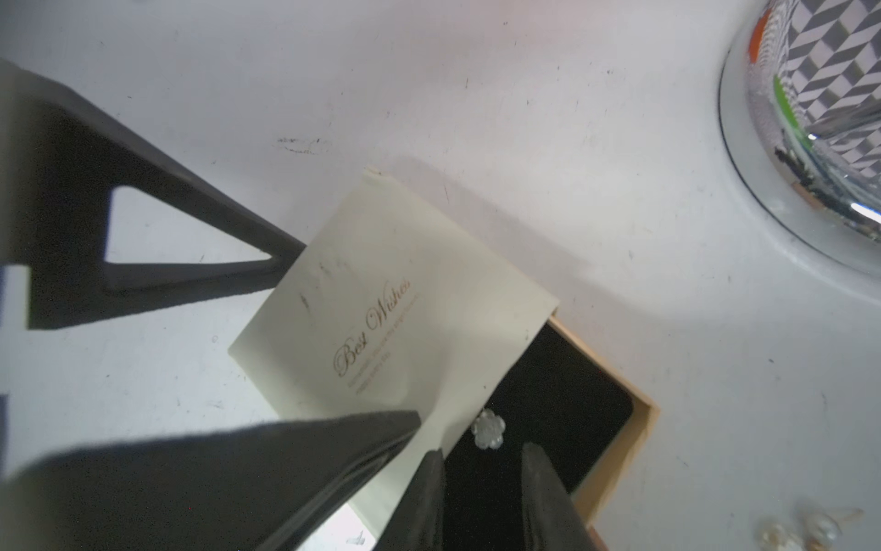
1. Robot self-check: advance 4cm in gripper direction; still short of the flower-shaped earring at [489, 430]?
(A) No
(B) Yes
(A)
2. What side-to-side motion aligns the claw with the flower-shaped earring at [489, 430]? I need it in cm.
1.1cm to the right
